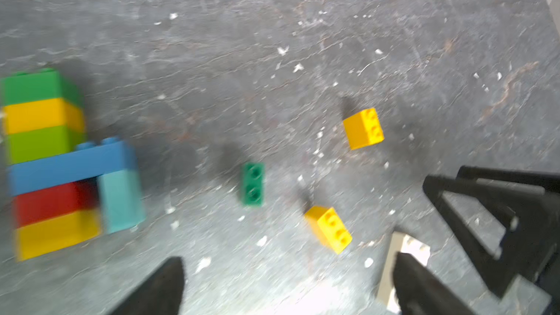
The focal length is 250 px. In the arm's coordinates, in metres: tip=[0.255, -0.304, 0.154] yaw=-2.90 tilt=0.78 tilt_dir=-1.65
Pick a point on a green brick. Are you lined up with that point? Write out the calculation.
Green brick: at (24, 88)
Where the gripper would land, going straight down: (242, 232)
Error right in the image ≈ -0.159 m
Error up in the image ≈ 0.096 m
Image right, in the arm's axes = (cos(yaw), sin(yaw)) = (cos(-2.90), sin(-2.90)) = (-0.971, -0.239)
Image up, in the arm's axes = (-sin(yaw), cos(yaw)) = (0.239, -0.971)
Move = error right × image right + error up × image up = -0.159 × (-0.971, -0.239) + 0.096 × (0.239, -0.971) = (0.177, -0.055) m
Goal = tip + move = (0.255, -0.304) + (0.177, -0.055) = (0.432, -0.359) m
Length of the move = √(0.177² + (-0.055)²) = 0.185 m
Lined up (within 0.02 m)? 0.185 ≥ 0.02, so no
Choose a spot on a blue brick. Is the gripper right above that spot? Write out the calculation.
Blue brick: at (120, 190)
Where the gripper would land, going straight down: (242, 232)
Error right in the image ≈ -0.091 m
Error up in the image ≈ 0.033 m
Image right, in the arm's axes = (cos(yaw), sin(yaw)) = (cos(-2.90), sin(-2.90)) = (-0.971, -0.239)
Image up, in the arm's axes = (-sin(yaw), cos(yaw)) = (0.239, -0.971)
Move = error right × image right + error up × image up = -0.091 × (-0.971, -0.239) + 0.033 × (0.239, -0.971) = (0.096, -0.010) m
Goal = tip + move = (0.255, -0.304) + (0.096, -0.010) = (0.351, -0.314) m
Length of the move = √(0.096² + (-0.010)²) = 0.097 m
Lined up (within 0.02 m)? 0.097 ≥ 0.02, so no
